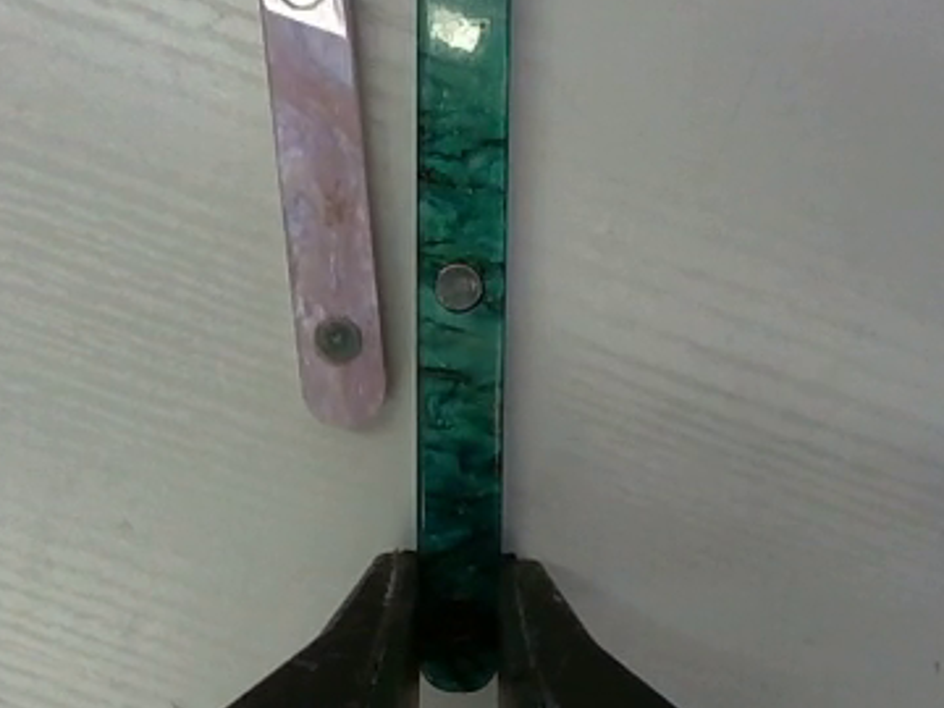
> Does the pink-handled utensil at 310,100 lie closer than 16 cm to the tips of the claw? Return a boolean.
True
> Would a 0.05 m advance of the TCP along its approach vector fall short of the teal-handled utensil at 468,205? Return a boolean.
False
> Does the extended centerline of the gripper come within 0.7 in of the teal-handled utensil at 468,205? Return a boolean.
False
